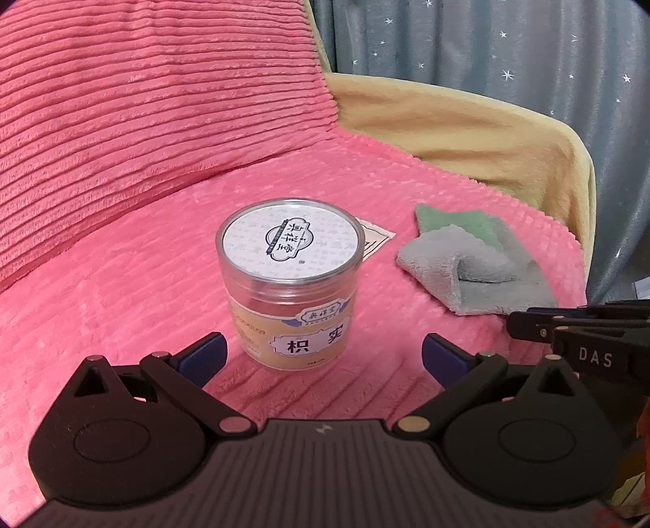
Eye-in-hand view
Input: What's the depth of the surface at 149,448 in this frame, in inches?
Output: 1.8 inches.
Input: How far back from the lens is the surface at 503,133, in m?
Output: 0.444 meters.
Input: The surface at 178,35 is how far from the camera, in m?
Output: 0.333 meters.
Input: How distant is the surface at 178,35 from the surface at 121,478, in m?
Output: 0.535 meters.
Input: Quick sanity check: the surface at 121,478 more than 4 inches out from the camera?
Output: Nope.
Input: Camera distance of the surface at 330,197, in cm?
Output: 41.0 centimeters.
